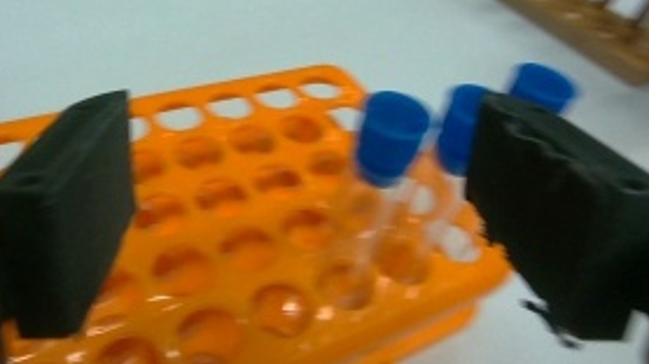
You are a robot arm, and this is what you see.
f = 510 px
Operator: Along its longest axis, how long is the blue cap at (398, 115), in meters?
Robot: 0.022
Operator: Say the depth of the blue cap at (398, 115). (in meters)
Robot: 0.114
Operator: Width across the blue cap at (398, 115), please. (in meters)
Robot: 0.012
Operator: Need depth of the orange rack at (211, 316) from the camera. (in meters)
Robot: 0.145
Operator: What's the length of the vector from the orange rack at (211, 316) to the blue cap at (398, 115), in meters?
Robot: 0.080
